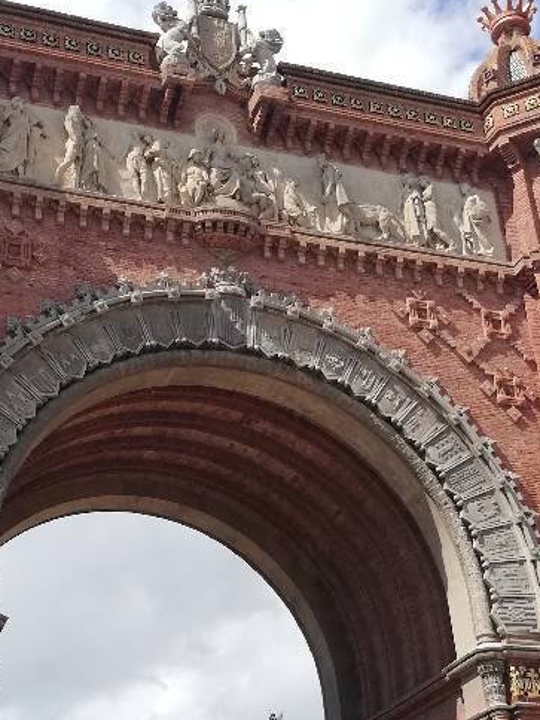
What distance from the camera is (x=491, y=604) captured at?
20168 mm

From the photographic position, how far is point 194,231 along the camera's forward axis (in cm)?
2171

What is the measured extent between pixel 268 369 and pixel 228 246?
2202mm

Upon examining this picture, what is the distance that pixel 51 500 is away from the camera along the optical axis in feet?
79.9

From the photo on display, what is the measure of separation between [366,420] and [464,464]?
1.73 meters

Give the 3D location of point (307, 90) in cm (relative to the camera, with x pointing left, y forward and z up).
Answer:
(-64, 2415, 480)

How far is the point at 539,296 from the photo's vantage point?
23.4 metres

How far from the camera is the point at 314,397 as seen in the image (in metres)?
21.6

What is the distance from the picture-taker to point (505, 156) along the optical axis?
81.1ft

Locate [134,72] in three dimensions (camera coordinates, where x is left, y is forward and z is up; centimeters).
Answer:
(231, 2266, 485)

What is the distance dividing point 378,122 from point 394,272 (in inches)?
119

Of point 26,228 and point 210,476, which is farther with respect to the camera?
point 210,476

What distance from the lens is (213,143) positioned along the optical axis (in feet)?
75.3

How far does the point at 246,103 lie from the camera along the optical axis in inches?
928

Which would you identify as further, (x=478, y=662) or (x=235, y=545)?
(x=235, y=545)

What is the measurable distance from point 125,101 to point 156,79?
66cm

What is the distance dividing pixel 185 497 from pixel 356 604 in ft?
13.1

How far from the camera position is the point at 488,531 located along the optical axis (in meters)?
20.9

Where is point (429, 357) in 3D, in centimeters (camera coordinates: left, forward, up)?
(-265, 2242, 2)

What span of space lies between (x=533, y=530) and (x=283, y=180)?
7310mm
